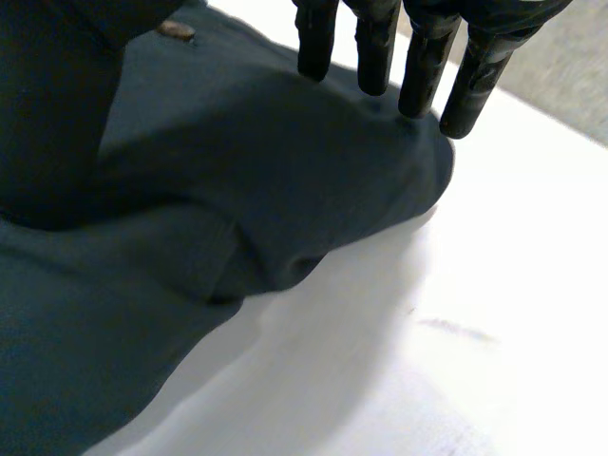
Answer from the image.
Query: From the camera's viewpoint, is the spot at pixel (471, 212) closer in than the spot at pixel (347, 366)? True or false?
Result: false
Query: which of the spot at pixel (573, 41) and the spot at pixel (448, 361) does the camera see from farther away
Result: the spot at pixel (573, 41)
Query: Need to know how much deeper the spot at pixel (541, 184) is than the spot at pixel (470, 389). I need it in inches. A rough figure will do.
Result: 7 inches
